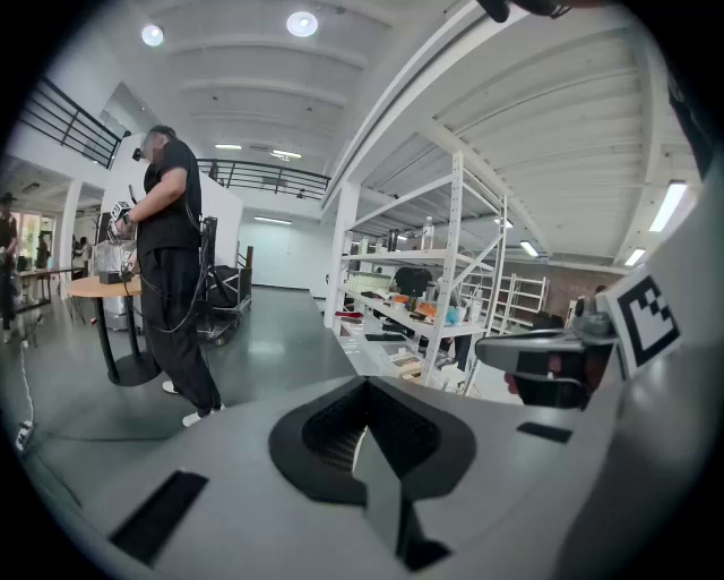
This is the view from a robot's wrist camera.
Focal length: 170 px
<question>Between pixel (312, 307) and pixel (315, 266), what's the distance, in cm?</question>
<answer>Somewhere around 227.9cm.</answer>
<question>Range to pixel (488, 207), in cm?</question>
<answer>Somewhere near 97.4cm.</answer>
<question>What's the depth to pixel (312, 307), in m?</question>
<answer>3.853m or so.</answer>
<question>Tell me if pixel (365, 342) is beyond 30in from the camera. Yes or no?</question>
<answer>Yes.</answer>
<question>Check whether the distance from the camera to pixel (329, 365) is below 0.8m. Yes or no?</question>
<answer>No.</answer>
